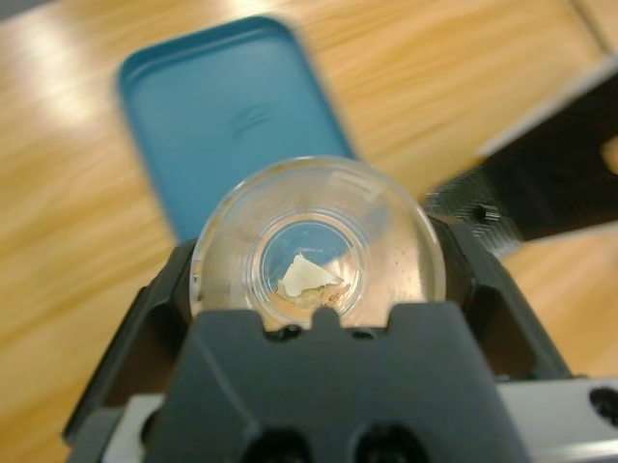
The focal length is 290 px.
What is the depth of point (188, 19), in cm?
26.0
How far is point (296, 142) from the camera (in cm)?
25.8
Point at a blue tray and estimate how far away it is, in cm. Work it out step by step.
Position in the image: (224, 100)
Endpoints: (143, 155), (311, 72)
Apparent size = sqrt((311 - 143)^2 + (155 - 72)^2) = 187 px
True size ≈ 16.7 cm
Depth = focal length * true size / apparent size = 290 * 16.7 / 187 = 25.9 cm
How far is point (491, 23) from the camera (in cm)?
31.3
